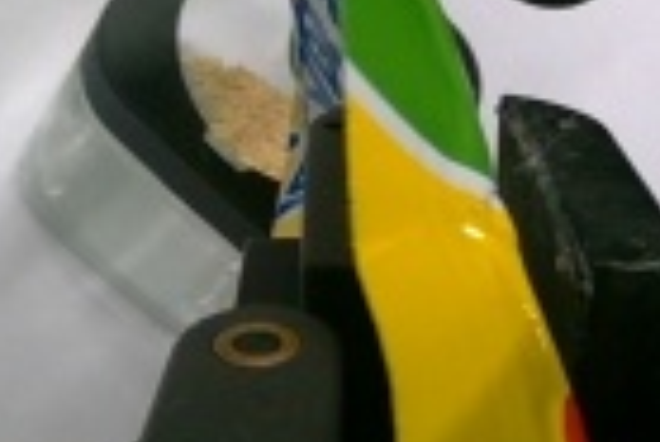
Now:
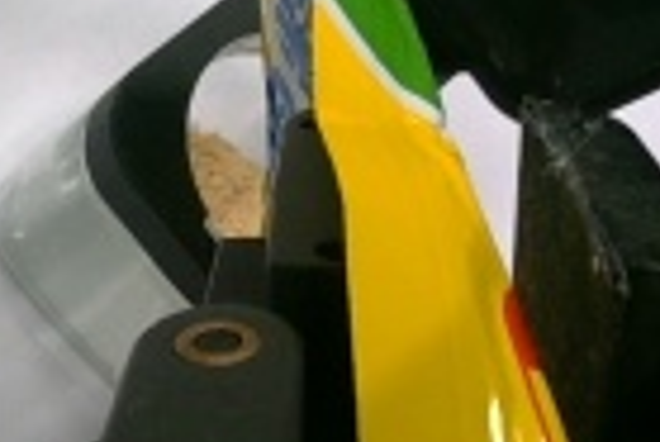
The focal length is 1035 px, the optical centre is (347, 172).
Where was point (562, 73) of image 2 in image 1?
out of view
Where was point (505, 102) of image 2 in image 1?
out of view
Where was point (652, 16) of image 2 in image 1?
out of view
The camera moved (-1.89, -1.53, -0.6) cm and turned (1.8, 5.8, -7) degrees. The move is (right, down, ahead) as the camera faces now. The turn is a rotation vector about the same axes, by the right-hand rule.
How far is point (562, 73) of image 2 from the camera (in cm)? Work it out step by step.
In image 1: out of view, so can't triangulate
Depth ≈ 23.2 cm
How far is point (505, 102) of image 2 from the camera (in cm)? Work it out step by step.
In image 1: out of view, so can't triangulate
Depth ≈ 24.3 cm
